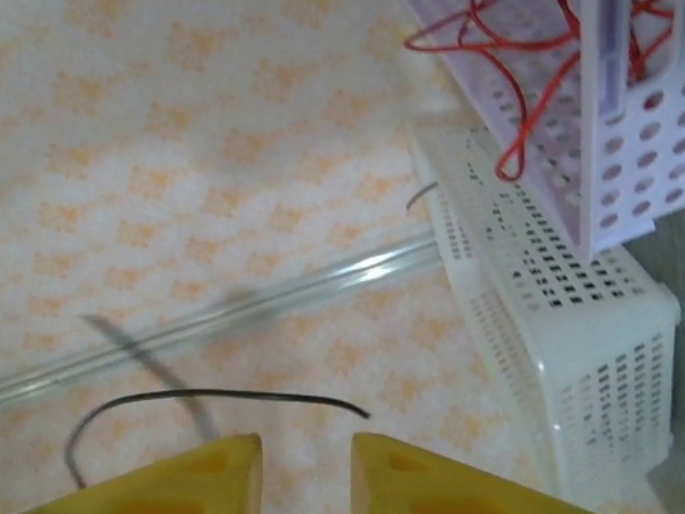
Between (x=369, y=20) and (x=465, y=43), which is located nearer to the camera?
(x=465, y=43)

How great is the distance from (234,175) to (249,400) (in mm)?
331

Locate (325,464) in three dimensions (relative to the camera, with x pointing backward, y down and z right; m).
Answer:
(-0.771, 0.267, -0.023)

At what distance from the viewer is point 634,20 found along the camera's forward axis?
1.028ft

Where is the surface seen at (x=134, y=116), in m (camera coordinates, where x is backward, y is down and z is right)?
(-0.612, -0.149, -0.221)

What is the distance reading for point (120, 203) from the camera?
70.4 centimetres

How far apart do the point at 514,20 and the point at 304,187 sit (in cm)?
38.5

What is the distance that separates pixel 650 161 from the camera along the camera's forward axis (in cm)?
24.8

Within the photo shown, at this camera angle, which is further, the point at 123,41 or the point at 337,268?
the point at 337,268

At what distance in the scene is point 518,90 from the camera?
0.364m

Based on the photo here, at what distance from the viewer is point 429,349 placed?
0.822 metres

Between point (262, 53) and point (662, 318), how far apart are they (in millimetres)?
425

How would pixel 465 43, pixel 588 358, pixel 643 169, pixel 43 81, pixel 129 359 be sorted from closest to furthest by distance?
pixel 643 169
pixel 588 358
pixel 465 43
pixel 43 81
pixel 129 359

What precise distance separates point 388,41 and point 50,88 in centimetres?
34.3

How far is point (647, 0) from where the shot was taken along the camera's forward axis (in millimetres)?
281

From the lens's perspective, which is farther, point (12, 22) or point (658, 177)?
point (12, 22)

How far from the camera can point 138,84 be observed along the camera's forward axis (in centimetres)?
58.4

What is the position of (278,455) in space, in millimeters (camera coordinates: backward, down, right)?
(-792, 263, -86)

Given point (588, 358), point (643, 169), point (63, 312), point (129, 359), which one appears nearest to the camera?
point (643, 169)

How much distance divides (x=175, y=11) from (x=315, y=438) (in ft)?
1.794

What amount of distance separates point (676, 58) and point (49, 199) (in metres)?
0.652

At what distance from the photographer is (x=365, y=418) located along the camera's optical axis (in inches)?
31.15

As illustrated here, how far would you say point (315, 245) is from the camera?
2.804 ft
